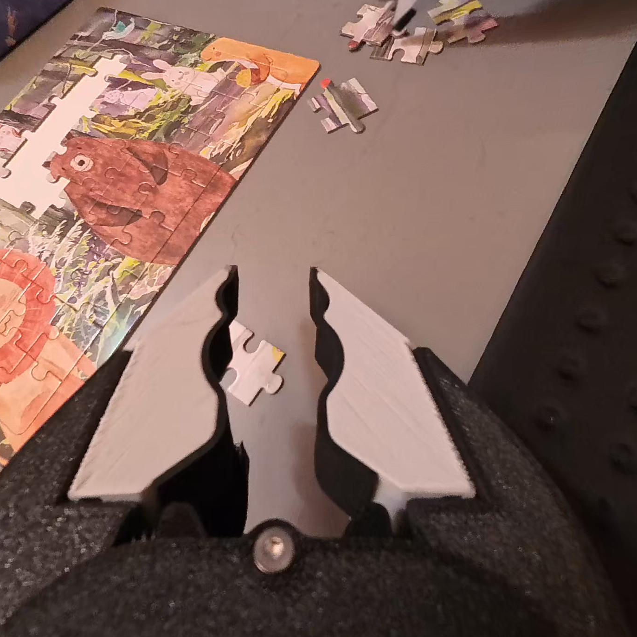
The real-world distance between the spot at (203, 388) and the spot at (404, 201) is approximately 165 millimetres.
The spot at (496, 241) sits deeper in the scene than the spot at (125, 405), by 121 millimetres.
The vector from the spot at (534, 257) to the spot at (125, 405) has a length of 185 millimetres.
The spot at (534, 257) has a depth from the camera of 186 millimetres.
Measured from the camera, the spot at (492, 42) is 237 millimetres away.
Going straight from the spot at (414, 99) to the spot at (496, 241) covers 104 millimetres.
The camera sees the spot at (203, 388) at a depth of 80 millimetres.
